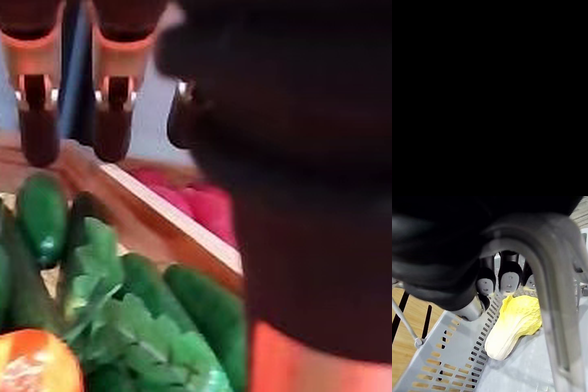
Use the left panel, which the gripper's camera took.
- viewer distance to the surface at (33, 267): 30.1 centimetres
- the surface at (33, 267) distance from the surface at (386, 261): 27.1 centimetres
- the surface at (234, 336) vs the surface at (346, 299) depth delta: 20.4 centimetres
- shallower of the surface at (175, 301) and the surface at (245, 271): the surface at (245, 271)
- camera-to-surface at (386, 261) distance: 6.2 centimetres
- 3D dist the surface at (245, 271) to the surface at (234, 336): 20.7 centimetres
